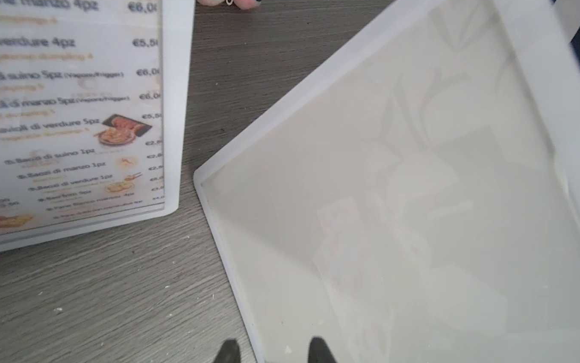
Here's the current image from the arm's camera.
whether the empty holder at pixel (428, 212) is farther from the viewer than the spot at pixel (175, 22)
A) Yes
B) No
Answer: A
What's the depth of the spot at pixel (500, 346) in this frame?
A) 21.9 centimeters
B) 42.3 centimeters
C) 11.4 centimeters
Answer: C
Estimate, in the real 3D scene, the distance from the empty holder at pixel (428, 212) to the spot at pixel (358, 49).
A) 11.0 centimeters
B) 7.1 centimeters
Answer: B
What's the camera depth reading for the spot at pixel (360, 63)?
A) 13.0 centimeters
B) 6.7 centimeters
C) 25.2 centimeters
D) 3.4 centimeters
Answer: A
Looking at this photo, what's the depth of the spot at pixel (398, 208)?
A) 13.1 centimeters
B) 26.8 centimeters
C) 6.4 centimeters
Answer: A
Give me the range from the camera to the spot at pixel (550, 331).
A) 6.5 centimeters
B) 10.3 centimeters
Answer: B
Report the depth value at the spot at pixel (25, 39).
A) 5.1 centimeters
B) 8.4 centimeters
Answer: B
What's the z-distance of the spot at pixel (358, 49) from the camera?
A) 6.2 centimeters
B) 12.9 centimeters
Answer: B
